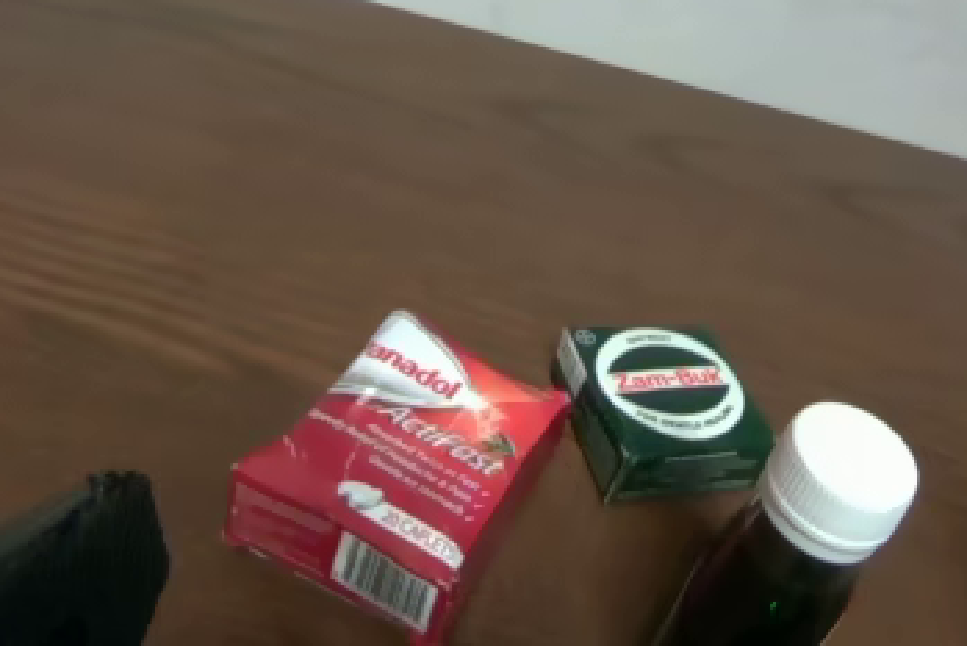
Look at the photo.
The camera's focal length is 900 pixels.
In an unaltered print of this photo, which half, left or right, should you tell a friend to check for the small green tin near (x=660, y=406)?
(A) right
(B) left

A

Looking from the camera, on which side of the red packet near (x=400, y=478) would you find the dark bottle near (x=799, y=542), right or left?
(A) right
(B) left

A

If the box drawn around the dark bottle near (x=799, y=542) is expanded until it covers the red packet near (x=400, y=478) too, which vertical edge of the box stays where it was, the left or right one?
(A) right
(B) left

A

